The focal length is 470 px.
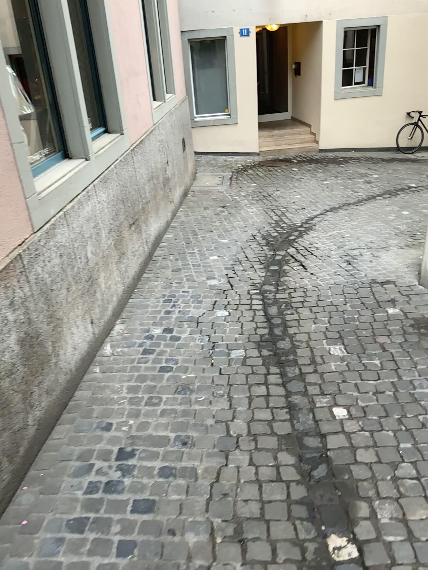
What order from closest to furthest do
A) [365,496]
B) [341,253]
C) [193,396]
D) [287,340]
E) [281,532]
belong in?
[281,532] < [365,496] < [193,396] < [287,340] < [341,253]

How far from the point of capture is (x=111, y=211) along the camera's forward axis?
3689 millimetres

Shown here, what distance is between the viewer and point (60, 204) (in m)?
2.79

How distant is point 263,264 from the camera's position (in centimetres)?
464

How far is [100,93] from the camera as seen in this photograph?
399 centimetres

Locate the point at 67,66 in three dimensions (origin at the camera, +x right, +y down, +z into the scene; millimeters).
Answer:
(-946, -1373, 3068)

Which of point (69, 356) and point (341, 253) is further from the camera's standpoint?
point (341, 253)

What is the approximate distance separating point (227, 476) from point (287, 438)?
1.25 feet

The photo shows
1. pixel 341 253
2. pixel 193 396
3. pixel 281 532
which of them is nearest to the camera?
pixel 281 532

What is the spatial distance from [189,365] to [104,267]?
1.01m

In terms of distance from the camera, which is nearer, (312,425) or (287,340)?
(312,425)

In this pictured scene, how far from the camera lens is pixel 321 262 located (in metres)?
4.58

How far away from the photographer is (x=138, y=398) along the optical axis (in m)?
2.71

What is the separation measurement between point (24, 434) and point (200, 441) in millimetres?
829

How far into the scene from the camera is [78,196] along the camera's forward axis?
9.97ft

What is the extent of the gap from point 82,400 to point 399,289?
2.60 metres

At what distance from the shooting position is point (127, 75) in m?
4.32

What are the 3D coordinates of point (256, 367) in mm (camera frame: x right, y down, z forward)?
(272, 556, 2973)

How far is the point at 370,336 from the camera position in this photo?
319 cm

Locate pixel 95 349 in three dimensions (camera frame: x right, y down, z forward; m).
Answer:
(-0.79, 0.48, 3.18)

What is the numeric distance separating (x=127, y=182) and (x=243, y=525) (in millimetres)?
3094

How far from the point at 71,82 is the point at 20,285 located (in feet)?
5.23
